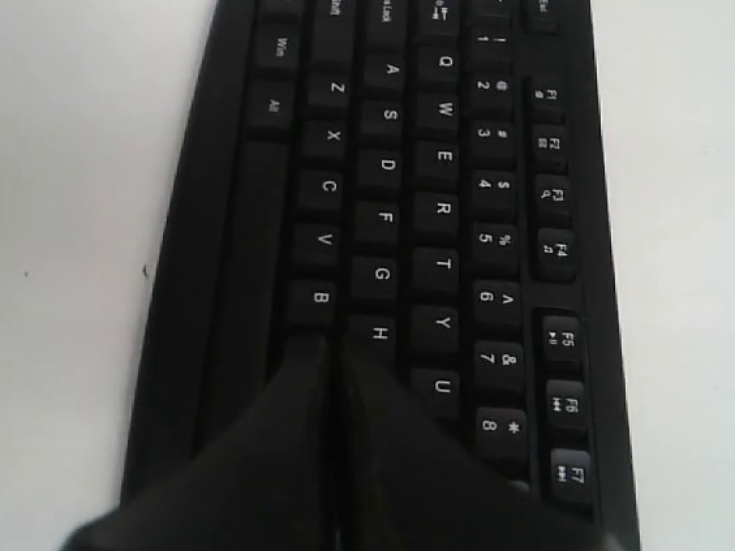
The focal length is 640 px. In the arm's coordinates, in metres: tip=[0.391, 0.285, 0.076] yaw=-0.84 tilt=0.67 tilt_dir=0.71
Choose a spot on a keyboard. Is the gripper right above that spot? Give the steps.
Keyboard: at (391, 188)
Spot straight below the gripper: (316, 426)
Gap right in the image ≈ 0.023 m
Gap up in the image ≈ 0.075 m
Image right, in the arm's axes = (cos(yaw), sin(yaw)) = (cos(-0.84), sin(-0.84)) = (0.667, -0.745)
Image up, in the arm's axes = (-sin(yaw), cos(yaw)) = (0.745, 0.667)
Move = gap right × image right + gap up × image up = 0.023 × (0.667, -0.745) + 0.075 × (0.745, 0.667) = (0.071, 0.033) m
Target = tip + move = (0.391, 0.285) + (0.071, 0.033) = (0.462, 0.318) m
Distance to move = √(0.071² + 0.033²) = 0.078 m
Lined up (within 0.02 m)? 0.078 ≥ 0.02, so no
